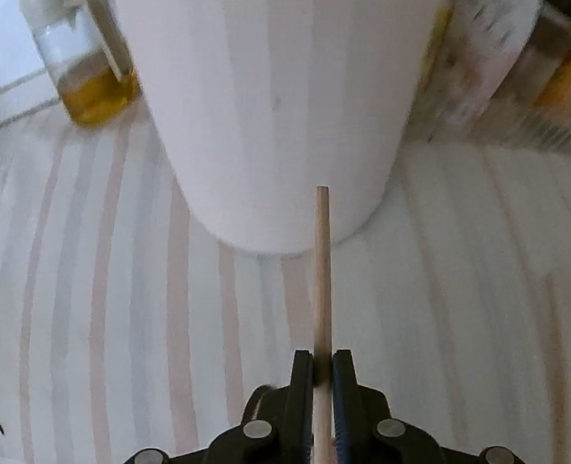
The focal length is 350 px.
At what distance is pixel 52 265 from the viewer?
24.6 centimetres

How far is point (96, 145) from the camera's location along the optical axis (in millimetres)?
301

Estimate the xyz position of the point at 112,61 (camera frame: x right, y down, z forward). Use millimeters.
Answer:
(-155, -153, 258)

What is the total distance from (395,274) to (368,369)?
0.07 metres

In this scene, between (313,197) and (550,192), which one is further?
(550,192)

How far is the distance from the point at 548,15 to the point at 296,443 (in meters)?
0.37

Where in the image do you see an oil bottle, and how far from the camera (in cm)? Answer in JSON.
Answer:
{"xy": [82, 50], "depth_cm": 25.0}

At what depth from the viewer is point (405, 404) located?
18.9cm

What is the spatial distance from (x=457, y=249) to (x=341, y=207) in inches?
3.93

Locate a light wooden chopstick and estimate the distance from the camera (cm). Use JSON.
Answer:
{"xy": [323, 291], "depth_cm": 12.2}

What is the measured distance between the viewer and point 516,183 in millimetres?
266

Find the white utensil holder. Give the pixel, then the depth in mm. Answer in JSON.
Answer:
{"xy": [277, 67], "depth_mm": 119}

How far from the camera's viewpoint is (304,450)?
6.6 cm

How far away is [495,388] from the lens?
7.41 inches

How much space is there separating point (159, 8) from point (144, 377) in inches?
8.11

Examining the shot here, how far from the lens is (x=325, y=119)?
0.479 ft

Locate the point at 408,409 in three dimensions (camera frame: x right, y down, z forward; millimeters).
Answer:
(75, 109, 188)

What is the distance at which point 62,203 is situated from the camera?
27.3cm

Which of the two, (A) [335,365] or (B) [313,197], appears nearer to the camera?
(A) [335,365]

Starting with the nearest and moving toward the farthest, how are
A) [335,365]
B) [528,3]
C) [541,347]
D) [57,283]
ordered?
[335,365], [528,3], [541,347], [57,283]
